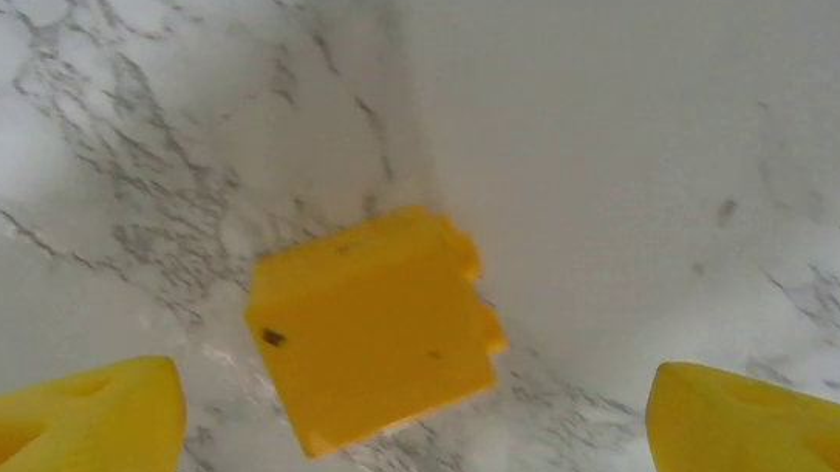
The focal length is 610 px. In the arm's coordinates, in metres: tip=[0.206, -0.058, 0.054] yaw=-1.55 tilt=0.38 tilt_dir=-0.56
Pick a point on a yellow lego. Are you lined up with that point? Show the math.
Yellow lego: at (373, 345)
Where the gripper would land: (397, 350)
Error right in the picture ≈ -0.005 m
Error up in the picture ≈ 0.001 m
Picture right, in the arm's axes = (cos(yaw), sin(yaw)) = (cos(-1.55), sin(-1.55)) = (0.021, -1.000)
Picture up, in the arm's axes = (-sin(yaw), cos(yaw)) = (1.000, 0.021)
Move = error right * picture right + error up * picture up = -0.005 * (0.021, -1.000) + 0.001 * (1.000, 0.021) = (0.001, 0.005) m
Target = tip + move = (0.206, -0.058) + (0.001, 0.005) = (0.207, -0.053) m
Length of the move = sqrt(0.001^2 + 0.005^2) = 0.005 m
Lined up (within 0.02 m)? 0.005 < 0.02, so yes
